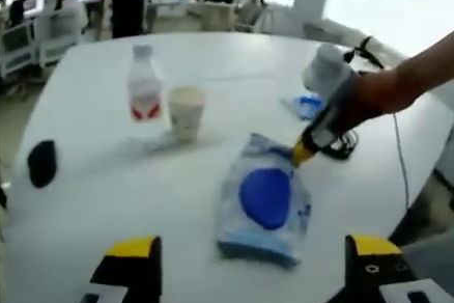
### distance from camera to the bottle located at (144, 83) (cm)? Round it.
27 cm.

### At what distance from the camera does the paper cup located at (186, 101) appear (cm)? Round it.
34 cm.

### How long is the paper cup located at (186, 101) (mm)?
96 mm.

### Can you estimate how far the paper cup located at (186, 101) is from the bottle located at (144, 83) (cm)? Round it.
8 cm.

